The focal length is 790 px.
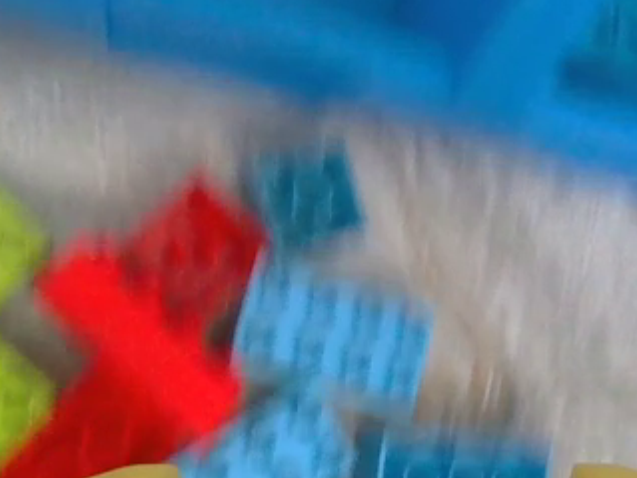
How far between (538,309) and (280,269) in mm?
111

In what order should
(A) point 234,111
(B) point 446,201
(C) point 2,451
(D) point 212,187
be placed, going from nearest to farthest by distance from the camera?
(C) point 2,451
(D) point 212,187
(A) point 234,111
(B) point 446,201

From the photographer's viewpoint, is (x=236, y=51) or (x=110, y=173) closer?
(x=236, y=51)

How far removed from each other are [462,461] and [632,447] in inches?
3.59

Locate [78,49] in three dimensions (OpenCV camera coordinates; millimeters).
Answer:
(-76, -60, 251)

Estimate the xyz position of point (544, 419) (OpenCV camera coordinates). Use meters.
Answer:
(0.086, 0.068, 0.294)

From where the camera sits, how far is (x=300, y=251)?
26.2cm

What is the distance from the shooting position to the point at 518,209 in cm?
30.0

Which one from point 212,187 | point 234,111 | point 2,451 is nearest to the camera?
point 2,451

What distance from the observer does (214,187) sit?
0.856 feet

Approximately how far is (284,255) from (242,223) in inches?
0.68

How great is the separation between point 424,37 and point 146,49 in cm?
8.9

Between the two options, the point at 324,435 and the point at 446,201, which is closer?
the point at 324,435

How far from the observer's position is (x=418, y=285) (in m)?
0.28

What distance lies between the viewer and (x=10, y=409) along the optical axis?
217 millimetres

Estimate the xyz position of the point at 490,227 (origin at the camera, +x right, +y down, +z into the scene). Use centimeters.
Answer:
(6.5, -0.5, 29.5)

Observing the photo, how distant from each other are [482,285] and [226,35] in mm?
137

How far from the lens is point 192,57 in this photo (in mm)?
232

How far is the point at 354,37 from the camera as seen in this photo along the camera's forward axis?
22.2 centimetres

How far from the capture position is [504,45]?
0.21 meters

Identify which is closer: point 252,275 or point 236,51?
point 236,51

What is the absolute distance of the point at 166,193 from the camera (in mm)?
256

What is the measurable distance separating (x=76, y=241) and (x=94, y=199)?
14 millimetres
